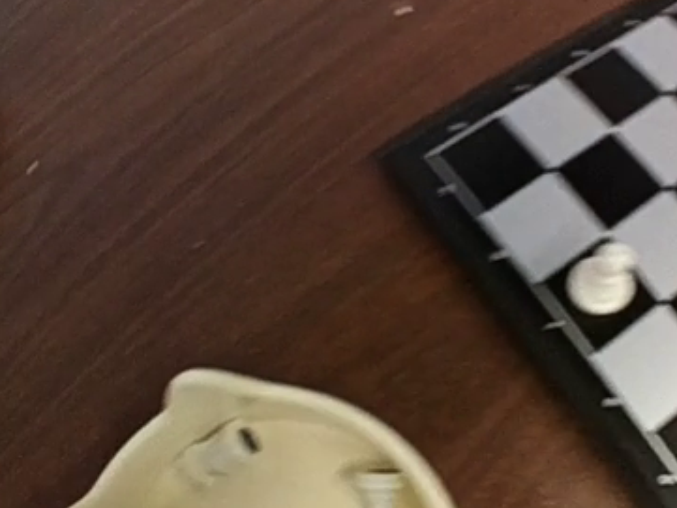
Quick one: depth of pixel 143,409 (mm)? Looks like 237 mm.
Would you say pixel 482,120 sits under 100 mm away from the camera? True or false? False
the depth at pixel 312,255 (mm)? I'd say 246 mm.
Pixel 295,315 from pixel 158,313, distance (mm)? 59 mm
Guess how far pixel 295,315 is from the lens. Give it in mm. Depth: 238 mm.
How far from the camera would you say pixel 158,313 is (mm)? Estimated at 251 mm.
